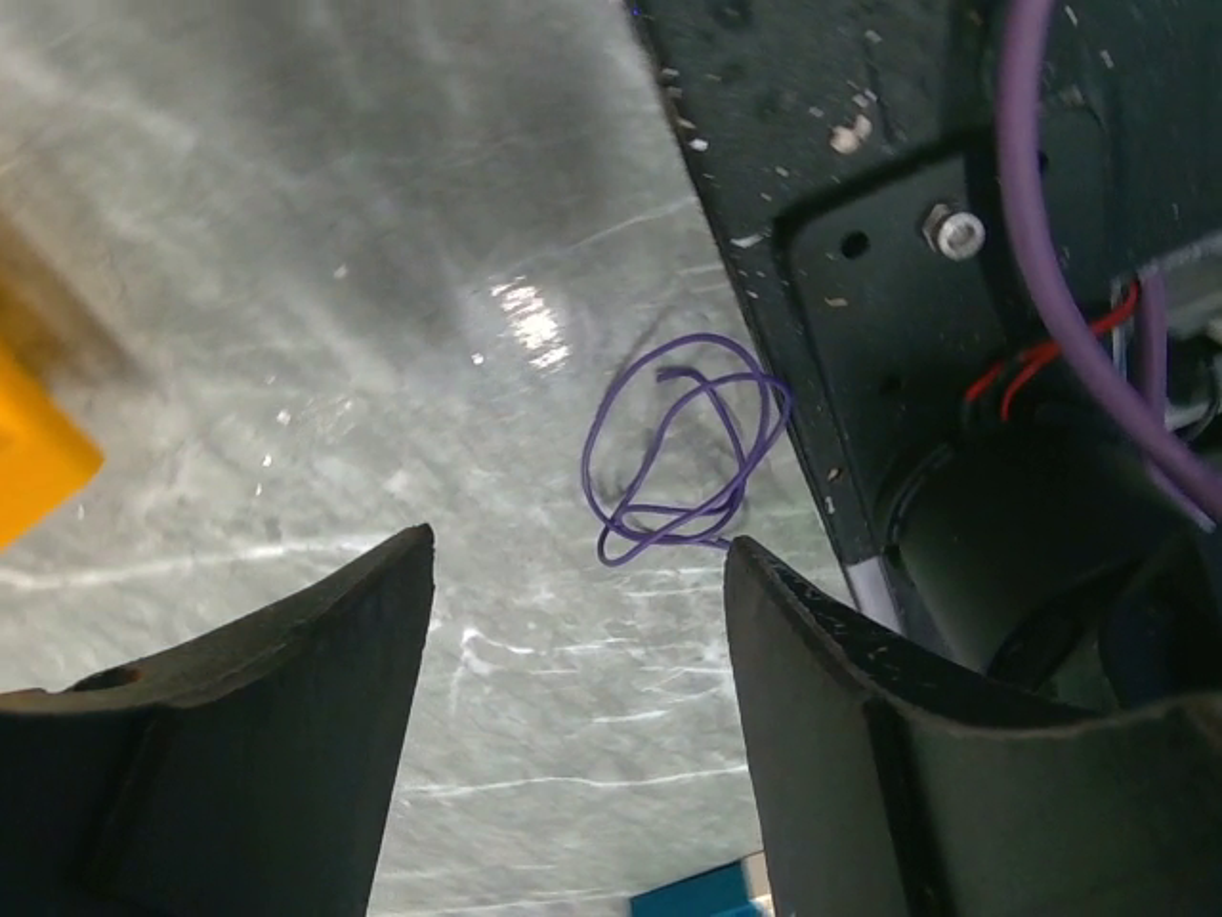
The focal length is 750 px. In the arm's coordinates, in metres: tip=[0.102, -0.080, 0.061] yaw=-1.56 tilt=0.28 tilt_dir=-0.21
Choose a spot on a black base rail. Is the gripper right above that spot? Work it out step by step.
Black base rail: pixel (860, 230)
Where the gripper would land: (575, 402)
Gap right in the image ≈ 0.066 m
Gap up in the image ≈ 0.047 m
Image right, in the arm's axes = (cos(yaw), sin(yaw)) = (cos(-1.56), sin(-1.56)) = (0.011, -1.000)
Image up, in the arm's axes = (-sin(yaw), cos(yaw)) = (1.000, 0.011)
Move = gap right × image right + gap up × image up = 0.066 × (0.011, -1.000) + 0.047 × (1.000, 0.011) = (0.048, -0.065) m
New position = tip + move = (0.102, -0.080) + (0.048, -0.065) = (0.150, -0.145) m
Length of the move = √(0.048² + (-0.065)²) = 0.081 m
Lined up (within 0.02 m)? 0.081 ≥ 0.02, so no
